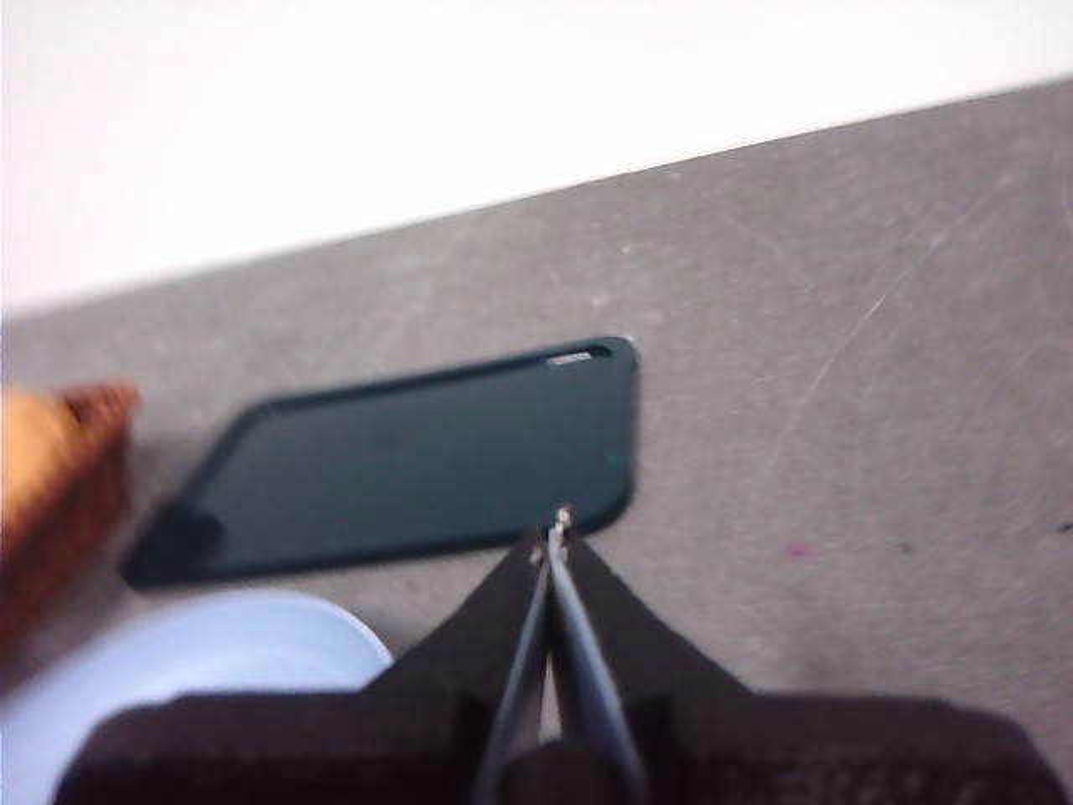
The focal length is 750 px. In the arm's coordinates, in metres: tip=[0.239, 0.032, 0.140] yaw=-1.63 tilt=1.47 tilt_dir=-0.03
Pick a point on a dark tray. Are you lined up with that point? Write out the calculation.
Dark tray: at (403, 462)
Spot straight below the gripper: below the image
Error right in the image ≈ -0.112 m
Error up in the image ≈ 0.252 m
Image right, in the arm's axes = (cos(yaw), sin(yaw)) = (cos(-1.63), sin(-1.63)) = (-0.059, -0.998)
Image up, in the arm's axes = (-sin(yaw), cos(yaw)) = (0.998, -0.059)
Move = error right × image right + error up × image up = -0.112 × (-0.059, -0.998) + 0.252 × (0.998, -0.059) = (0.258, 0.097) m
Goal = tip + move = (0.239, 0.032) + (0.258, 0.097) = (0.497, 0.129) m
Length of the move = √(0.258² + 0.097²) = 0.276 m
Lined up (within 0.02 m)? 0.276 ≥ 0.02, so no
